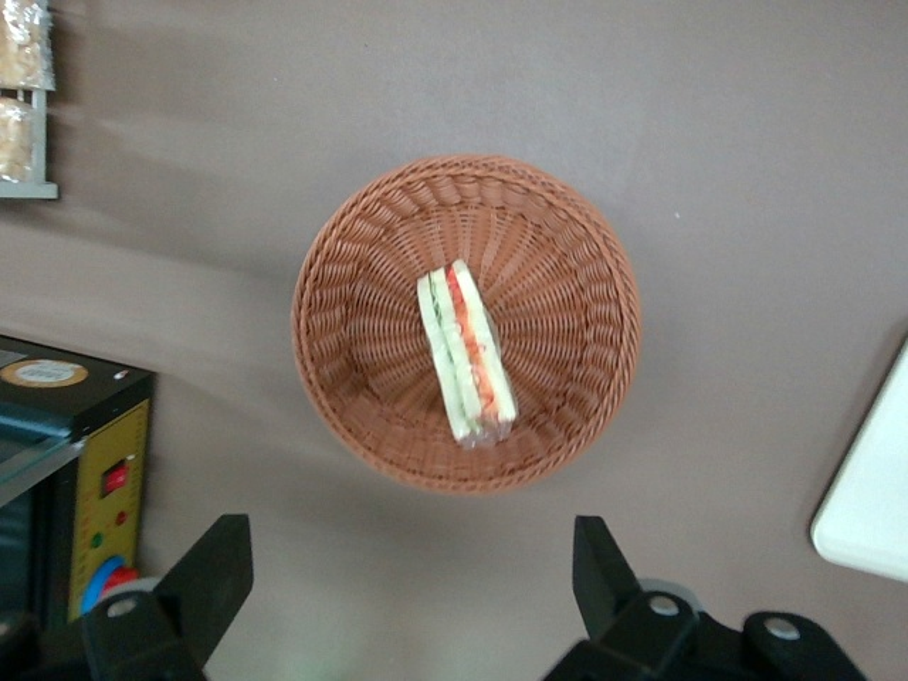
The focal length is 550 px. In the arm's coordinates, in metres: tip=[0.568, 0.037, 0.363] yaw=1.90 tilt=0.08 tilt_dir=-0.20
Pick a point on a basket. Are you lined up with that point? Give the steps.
Basket: at (342, 241)
Spot straight below the gripper: (455, 329)
Error right in the picture ~ -0.095 m
Error up in the picture ~ 0.069 m
Picture right, in the arm's axes = (cos(yaw), sin(yaw)) = (cos(1.90), sin(1.90)) = (-0.323, 0.946)
Picture up, in the arm's axes = (-sin(yaw), cos(yaw)) = (-0.946, -0.323)
Move = error right * picture right + error up * picture up = -0.095 * (-0.323, 0.946) + 0.069 * (-0.946, -0.323) = (-0.035, -0.112) m
New position = tip + move = (0.568, 0.037) + (-0.035, -0.112) = (0.533, -0.075) m
Length of the move = sqrt((-0.035)**2 + (-0.112)**2) = 0.117 m
Lined up (within 0.02 m)? 0.117 >= 0.02, so no
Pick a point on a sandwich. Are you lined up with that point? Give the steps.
Sandwich: at (467, 356)
Spot straight below the gripper: (455, 329)
Error right in the picture ~ 0.011 m
Error up in the picture ~ -0.018 m
Picture right, in the arm's axes = (cos(yaw), sin(yaw)) = (cos(1.90), sin(1.90)) = (-0.323, 0.946)
Picture up, in the arm's axes = (-sin(yaw), cos(yaw)) = (-0.946, -0.323)
Move = error right * picture right + error up * picture up = 0.011 * (-0.323, 0.946) + (-0.018) * (-0.946, -0.323) = (0.013, 0.016) m
New position = tip + move = (0.568, 0.037) + (0.013, 0.016) = (0.581, 0.053) m
Length of the move = sqrt(0.013**2 + 0.016**2) = 0.021 m
Lined up (within 0.02 m)? 0.021 >= 0.02, so no
